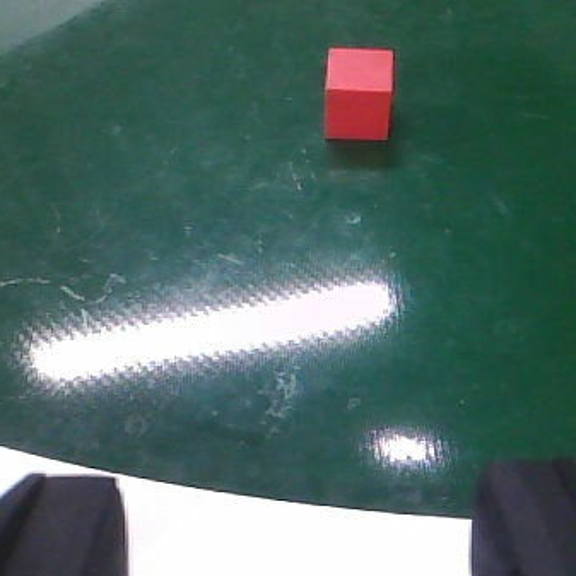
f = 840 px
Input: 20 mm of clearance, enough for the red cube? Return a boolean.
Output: False
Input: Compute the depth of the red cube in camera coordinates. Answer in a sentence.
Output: The depth is 452 mm.
